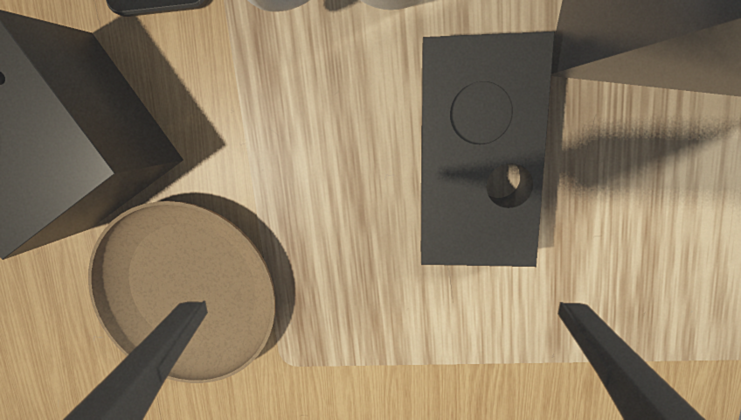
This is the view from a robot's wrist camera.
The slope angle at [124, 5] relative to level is 0°.
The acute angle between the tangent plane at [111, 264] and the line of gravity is 56°.
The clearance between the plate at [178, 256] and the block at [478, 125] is 0.112 m.
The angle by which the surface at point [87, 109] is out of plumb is 0°.
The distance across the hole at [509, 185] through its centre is 0.028 m.
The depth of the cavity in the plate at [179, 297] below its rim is 0.017 m.
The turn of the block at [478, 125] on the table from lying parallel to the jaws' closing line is 89°.
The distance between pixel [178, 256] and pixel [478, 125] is 0.247 m.
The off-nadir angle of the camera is 15°.
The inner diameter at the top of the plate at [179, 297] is 0.145 m.
